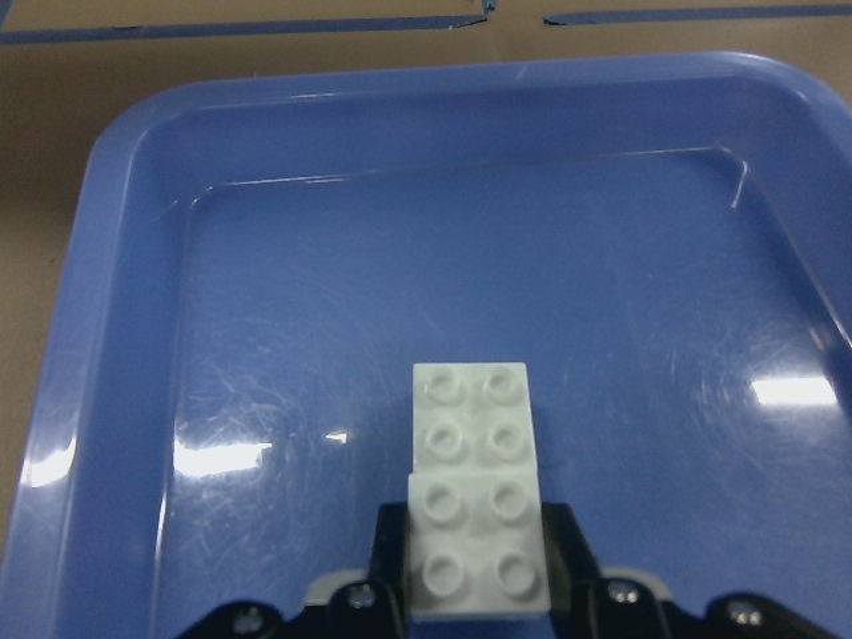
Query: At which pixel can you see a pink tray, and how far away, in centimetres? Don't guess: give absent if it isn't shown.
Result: absent
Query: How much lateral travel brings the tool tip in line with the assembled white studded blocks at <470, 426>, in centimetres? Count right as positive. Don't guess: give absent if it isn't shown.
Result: -0.1
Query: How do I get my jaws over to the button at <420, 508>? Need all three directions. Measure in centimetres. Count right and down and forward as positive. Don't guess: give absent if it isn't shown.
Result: absent
